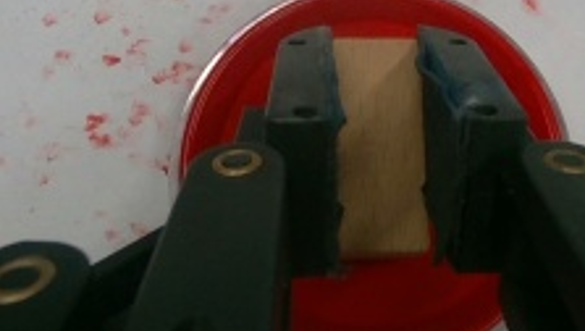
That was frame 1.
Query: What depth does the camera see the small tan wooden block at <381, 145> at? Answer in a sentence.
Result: The estimated depth of the small tan wooden block at <381, 145> from the camera is 4.1in.
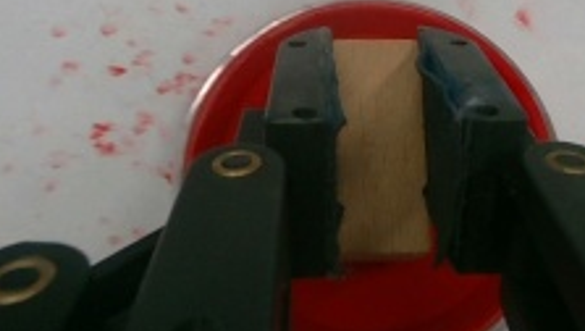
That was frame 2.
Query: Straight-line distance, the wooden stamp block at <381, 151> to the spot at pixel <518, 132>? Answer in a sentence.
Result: The distance from the wooden stamp block at <381, 151> to the spot at pixel <518, 132> is 1.1in.
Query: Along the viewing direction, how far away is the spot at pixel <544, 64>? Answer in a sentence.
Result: The spot at pixel <544, 64> lies at roughly 5.2in from the camera.
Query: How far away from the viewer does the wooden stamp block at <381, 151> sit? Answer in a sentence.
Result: The picture puts the wooden stamp block at <381, 151> at a depth of 4.1in.
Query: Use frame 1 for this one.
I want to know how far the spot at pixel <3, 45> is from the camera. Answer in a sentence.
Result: The distance from the camera to the spot at pixel <3, 45> is 5.5in.
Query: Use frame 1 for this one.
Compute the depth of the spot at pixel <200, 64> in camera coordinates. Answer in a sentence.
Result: The camera is separated from the spot at pixel <200, 64> by 5.3in.
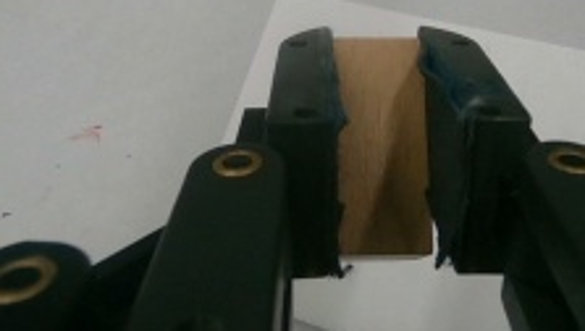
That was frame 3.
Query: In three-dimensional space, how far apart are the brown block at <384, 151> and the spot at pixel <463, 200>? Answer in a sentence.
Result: The brown block at <384, 151> and the spot at pixel <463, 200> sit about 0.9in from each other.
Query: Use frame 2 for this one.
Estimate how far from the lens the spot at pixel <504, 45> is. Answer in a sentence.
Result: The spot at pixel <504, 45> sits 5.3in from the camera.
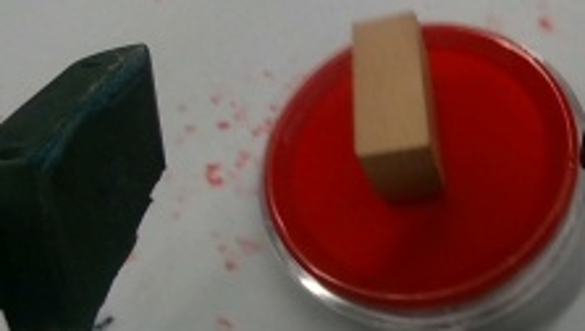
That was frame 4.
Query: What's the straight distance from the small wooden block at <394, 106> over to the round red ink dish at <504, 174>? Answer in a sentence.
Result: The 3D distance between the small wooden block at <394, 106> and the round red ink dish at <504, 174> comes to 1.3in.
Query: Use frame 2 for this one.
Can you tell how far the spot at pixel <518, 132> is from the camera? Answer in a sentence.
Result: The picture puts the spot at pixel <518, 132> at a depth of 3.2in.
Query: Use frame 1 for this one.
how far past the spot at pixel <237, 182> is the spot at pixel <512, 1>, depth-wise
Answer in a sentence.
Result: The additional distance from the camera to the spot at pixel <512, 1>, beyond the spot at pixel <237, 182>, is 2.1in.
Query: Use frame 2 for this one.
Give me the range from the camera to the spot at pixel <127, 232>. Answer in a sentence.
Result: From the look of it, the spot at pixel <127, 232> is 5.2in from the camera.
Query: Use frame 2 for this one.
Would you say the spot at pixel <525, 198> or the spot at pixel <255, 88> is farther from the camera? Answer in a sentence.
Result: Of the two, the spot at pixel <525, 198> and the spot at pixel <255, 88>, the farther is the spot at pixel <255, 88>.
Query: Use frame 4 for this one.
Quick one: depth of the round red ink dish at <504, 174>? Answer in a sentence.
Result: The camera's distance to the round red ink dish at <504, 174> comes out to 4.9in.
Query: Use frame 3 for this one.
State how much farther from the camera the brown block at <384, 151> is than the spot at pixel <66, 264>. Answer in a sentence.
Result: The brown block at <384, 151> is farther from the camera than the spot at pixel <66, 264> by 1.4in.
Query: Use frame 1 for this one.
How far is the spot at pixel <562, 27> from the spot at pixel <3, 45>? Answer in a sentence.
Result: In the real scene, the spot at pixel <562, 27> and the spot at pixel <3, 45> are separated by 5.2in, point to point.
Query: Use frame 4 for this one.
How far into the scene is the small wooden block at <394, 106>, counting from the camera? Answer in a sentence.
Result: From where the picture was taken, the small wooden block at <394, 106> is about 4.5in away.
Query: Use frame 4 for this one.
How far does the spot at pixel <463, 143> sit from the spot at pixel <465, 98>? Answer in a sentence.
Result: distance from the spot at pixel <465, 98> to the spot at pixel <463, 143> is roughly 0.5in
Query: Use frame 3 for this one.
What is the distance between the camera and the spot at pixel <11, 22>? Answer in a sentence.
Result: Seen from the camera, the spot at pixel <11, 22> lies at a depth of 8.4in.
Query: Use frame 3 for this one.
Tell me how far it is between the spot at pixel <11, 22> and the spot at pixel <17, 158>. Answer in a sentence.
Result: Going straight from the spot at pixel <11, 22> to the spot at pixel <17, 158> covers 2.1in.
